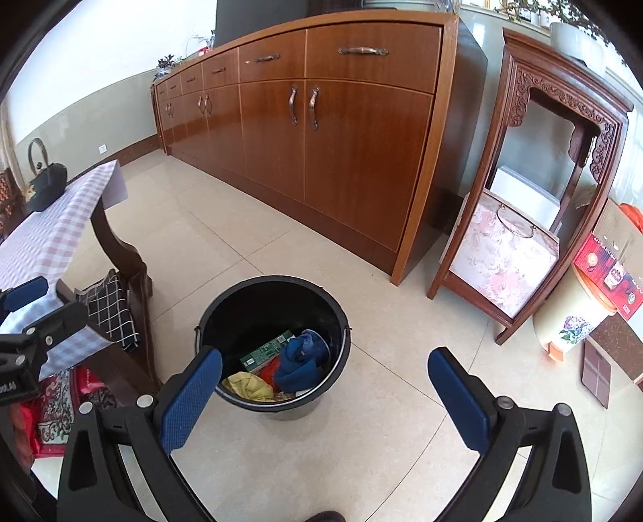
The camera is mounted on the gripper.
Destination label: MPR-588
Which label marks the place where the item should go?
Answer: The item should go to the place labelled MPR-588.
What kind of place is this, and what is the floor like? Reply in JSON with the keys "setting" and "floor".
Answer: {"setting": "indoor room in a home", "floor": "light beige tiles"}
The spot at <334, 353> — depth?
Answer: about 41.3 centimetres
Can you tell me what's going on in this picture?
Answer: Two gripper arms reach over a tiled floor towards a black bucket holding cloths and a green box, with a long wooden cabinet, a table and a carved wooden stand around it.
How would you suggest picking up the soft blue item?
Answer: Pinch a loose fold, then lift gently.
